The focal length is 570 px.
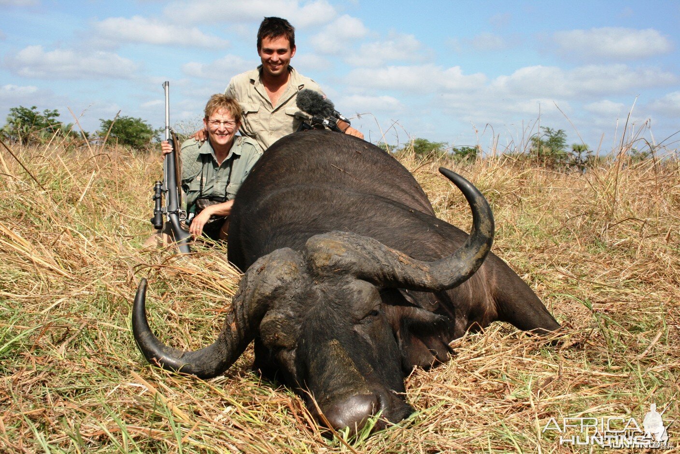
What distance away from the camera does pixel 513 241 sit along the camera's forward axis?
6215mm

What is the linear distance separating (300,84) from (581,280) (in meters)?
4.43

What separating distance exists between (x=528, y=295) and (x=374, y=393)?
1.78 metres

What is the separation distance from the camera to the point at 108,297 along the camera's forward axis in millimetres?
4160

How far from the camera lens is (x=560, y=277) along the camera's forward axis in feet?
16.6

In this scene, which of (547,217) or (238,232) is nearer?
(238,232)

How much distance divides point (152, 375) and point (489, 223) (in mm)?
2057

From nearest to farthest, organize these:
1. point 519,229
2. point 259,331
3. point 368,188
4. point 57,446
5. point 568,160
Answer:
point 57,446, point 259,331, point 368,188, point 519,229, point 568,160

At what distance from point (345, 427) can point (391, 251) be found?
38.3 inches

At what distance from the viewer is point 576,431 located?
2609mm

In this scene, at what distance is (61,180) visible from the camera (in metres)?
6.68

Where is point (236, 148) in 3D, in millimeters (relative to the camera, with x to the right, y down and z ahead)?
(-1203, -915, 6703)

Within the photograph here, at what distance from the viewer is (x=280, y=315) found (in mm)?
2934

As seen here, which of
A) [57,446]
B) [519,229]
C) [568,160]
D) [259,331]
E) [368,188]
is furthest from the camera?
[568,160]

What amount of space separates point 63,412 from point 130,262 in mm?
2069

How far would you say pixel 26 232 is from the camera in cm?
534

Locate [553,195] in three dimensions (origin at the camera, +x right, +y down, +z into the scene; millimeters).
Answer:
(2842, -415, 7660)

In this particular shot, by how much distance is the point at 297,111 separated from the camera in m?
7.00

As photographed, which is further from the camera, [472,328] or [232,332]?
[472,328]

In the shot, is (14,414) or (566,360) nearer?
(14,414)

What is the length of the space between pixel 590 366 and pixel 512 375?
1.67ft

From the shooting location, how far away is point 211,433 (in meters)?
2.69

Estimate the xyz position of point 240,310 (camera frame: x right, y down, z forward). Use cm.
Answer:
(-52, 43, 300)
